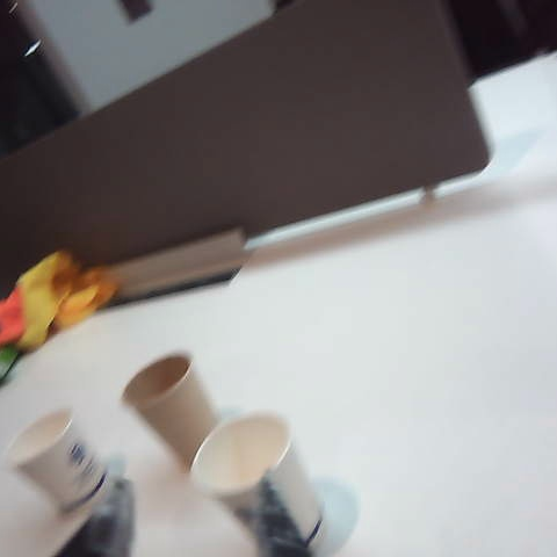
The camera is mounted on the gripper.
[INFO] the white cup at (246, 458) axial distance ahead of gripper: 7.8 inches.
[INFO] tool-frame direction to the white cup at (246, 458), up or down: Down.
